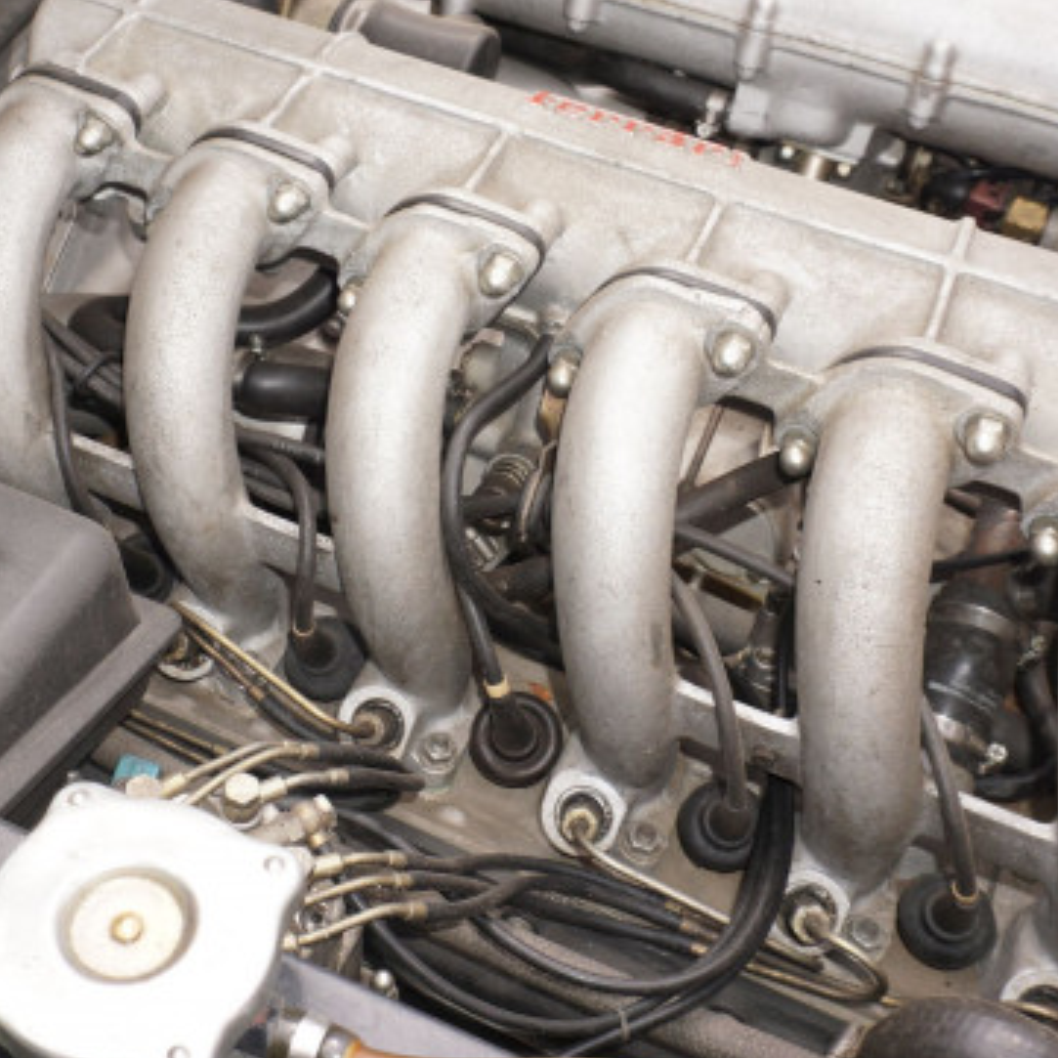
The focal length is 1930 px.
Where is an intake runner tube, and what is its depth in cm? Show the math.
Location: (408, 446)
Endpoints: (408, 740), (426, 206)
Apparent size = √((426 − 408)² + (740 − 206)²) = 534 px
True size ≈ 17.4 cm
Depth = focal length × true size ÷ apparent size = 1930 × 17.4 ÷ 534 = 62.9 cm
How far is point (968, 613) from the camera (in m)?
0.643
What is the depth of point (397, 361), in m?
0.622
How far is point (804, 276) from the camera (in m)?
0.629
